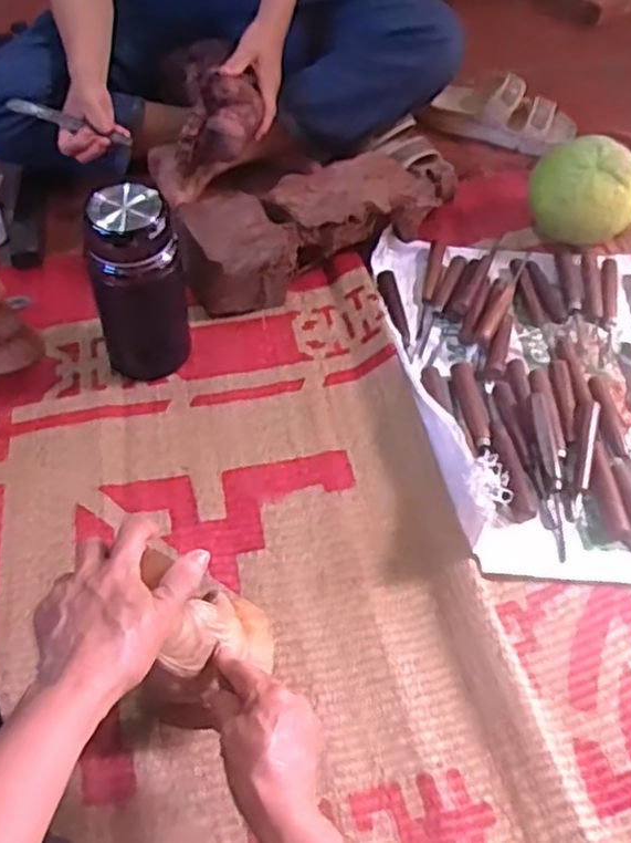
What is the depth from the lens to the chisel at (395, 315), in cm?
91.6
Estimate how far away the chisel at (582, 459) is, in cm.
78.1
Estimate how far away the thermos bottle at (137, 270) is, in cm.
80.6
